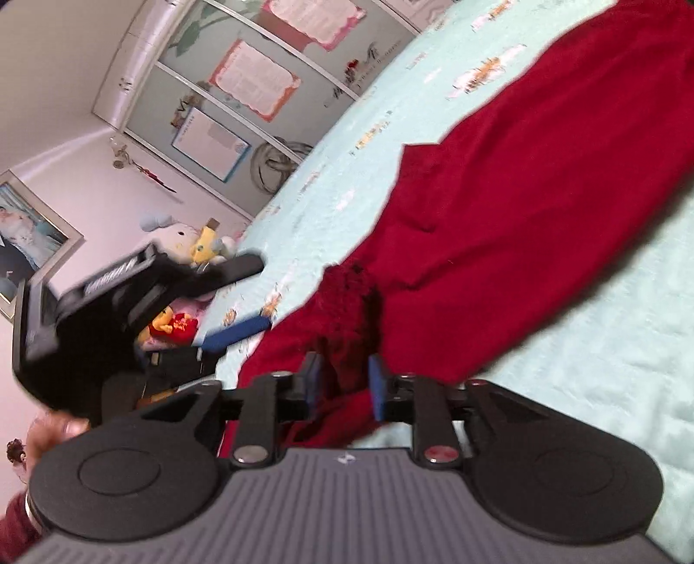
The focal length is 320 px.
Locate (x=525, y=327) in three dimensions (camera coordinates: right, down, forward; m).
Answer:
(0.086, 0.020, 0.139)

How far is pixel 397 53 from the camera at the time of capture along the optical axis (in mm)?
1897

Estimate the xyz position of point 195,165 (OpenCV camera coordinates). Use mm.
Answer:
(-1358, -1064, 2474)

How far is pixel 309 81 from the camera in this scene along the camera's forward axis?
207.3 centimetres

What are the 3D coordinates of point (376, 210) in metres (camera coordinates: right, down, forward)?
(0.034, -0.095, 0.397)

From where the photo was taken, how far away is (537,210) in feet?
0.54

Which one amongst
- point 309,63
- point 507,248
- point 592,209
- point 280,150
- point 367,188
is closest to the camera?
point 592,209

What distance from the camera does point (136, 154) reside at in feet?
7.26

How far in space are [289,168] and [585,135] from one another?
8.625 feet

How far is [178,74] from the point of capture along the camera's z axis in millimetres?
1955

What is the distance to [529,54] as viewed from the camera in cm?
28.1

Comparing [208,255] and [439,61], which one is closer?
[439,61]

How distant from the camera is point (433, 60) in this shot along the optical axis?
675mm

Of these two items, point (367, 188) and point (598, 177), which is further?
point (367, 188)

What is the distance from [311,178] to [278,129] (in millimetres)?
1665

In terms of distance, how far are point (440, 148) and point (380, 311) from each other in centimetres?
19.0

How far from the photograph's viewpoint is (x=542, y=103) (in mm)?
197

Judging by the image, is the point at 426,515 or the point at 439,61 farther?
the point at 439,61

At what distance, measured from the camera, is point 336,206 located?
22.09 inches

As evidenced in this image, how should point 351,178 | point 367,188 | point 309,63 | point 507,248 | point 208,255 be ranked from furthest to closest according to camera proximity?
point 309,63 > point 208,255 > point 351,178 > point 367,188 > point 507,248

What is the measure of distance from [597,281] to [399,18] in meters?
2.51

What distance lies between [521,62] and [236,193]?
8.960ft

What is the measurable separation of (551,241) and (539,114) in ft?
0.42
